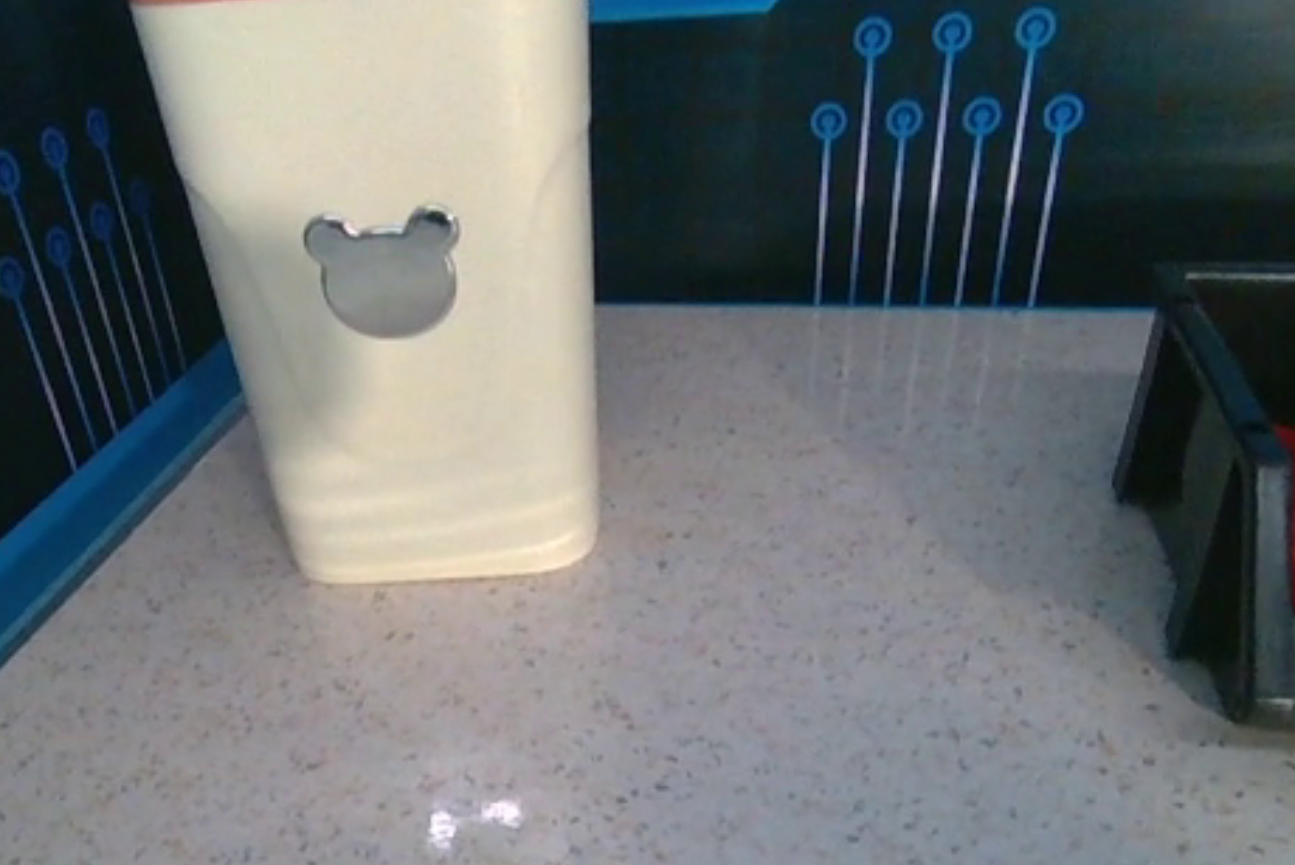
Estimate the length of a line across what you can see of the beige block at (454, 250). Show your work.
Actual size ≈ 12.0 cm
Endpoints: (211, 274), (592, 237)
Apparent size = √((592 - 211)² + (274 - 237)²) = 383 px
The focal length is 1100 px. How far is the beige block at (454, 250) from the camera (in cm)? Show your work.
Distance = focal length × actual size / apparent size = 1100 × 12.0 / 383 = 34.5 cm
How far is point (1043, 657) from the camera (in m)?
0.339
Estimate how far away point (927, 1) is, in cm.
52.2
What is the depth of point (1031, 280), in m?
0.577
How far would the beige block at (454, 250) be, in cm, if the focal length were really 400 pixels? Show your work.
Distance = focal length × actual size / apparent size = 400 × 12.0 / 383 = 12.5 cm
